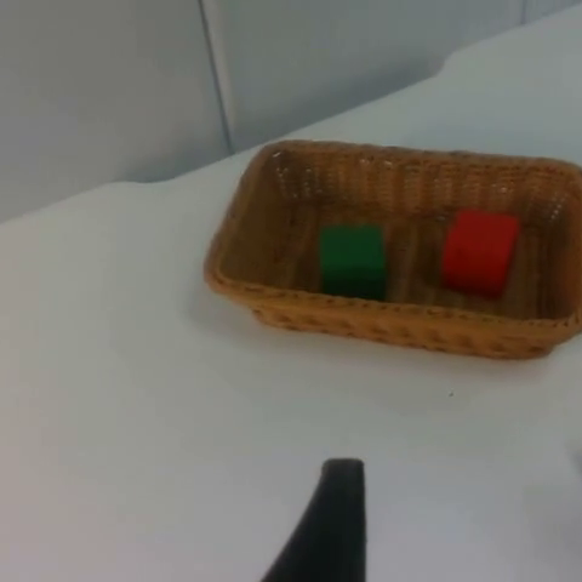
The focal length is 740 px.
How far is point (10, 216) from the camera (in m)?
0.708
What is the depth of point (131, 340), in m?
0.604
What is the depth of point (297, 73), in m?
0.778
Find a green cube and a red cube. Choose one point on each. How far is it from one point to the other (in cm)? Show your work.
Green cube: pixel (352, 260), depth ≈ 56.7 cm
Red cube: pixel (479, 247), depth ≈ 56.7 cm
Difference across the image ≈ 9.7 cm
Depth difference = 56.7 - 56.7 = 0.0 cm
Straight-line distance = √(difference across the image² + depth difference²) = √(9.7² + 0.0²) = 9.7 cm
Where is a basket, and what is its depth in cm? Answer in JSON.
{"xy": [301, 187], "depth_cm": 67.8}
